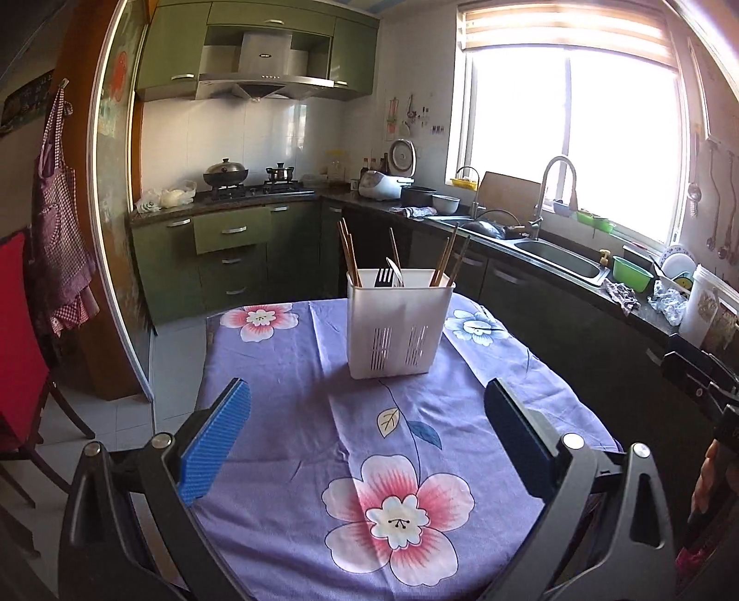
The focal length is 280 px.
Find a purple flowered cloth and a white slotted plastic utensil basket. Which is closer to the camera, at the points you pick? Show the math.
Purple flowered cloth: pixel (386, 487), depth ≈ 27.0 cm
White slotted plastic utensil basket: pixel (393, 326), depth ≈ 38.7 cm
Depths: 27.0 < 38.7
Closer to the camera: purple flowered cloth
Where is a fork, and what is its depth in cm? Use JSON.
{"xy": [381, 278], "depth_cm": 41.2}
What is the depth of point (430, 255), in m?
1.170
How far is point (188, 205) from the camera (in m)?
1.456
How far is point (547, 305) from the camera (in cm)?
77.5
